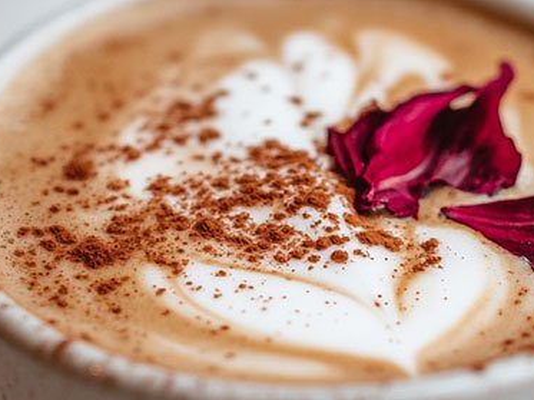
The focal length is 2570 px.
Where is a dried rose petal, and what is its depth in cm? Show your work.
Location: (428, 148)
Opposite edges: (341, 171), (501, 126)
Size in the image = √((501 − 341)² + (171 − 126)²) = 166 px
Physical size ≈ 2.0 cm
Distance from the camera = focal length × physical size / size in the image = 2570 × 2.0 / 166 = 31.0 cm
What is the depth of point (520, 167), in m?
0.312
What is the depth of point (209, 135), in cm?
31.8
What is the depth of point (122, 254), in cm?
29.8
